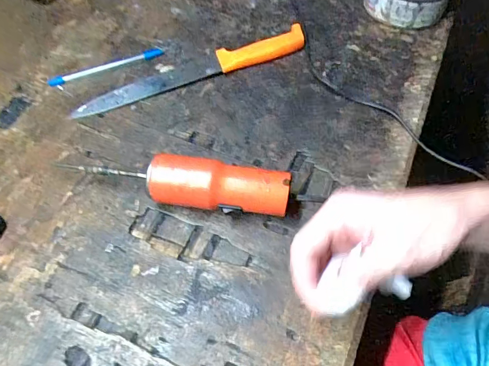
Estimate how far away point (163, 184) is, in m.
0.34
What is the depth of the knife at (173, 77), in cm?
46.3
